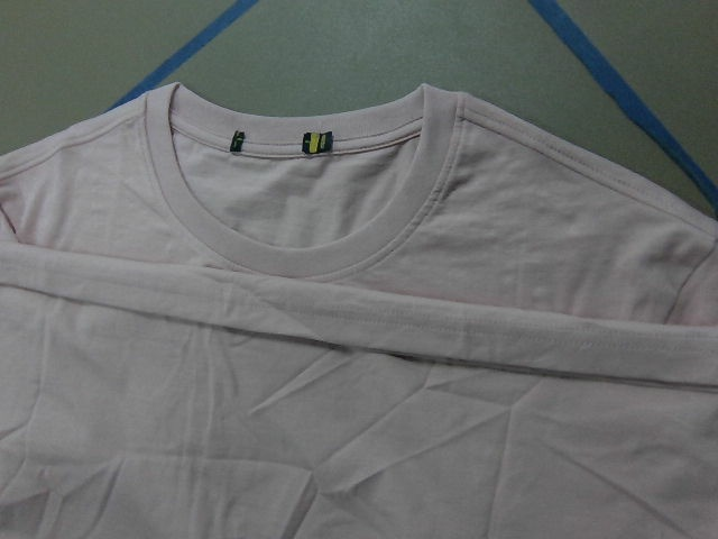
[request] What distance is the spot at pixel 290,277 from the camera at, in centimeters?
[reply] Around 28.3 cm.
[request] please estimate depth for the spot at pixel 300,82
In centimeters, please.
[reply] It's about 29.7 cm away.
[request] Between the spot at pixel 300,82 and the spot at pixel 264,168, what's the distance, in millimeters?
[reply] Around 54 mm.
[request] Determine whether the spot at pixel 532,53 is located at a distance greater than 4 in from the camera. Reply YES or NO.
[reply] YES
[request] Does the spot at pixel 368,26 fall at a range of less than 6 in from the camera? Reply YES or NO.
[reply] NO
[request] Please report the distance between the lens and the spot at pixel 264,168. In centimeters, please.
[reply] It's 29.6 cm away.
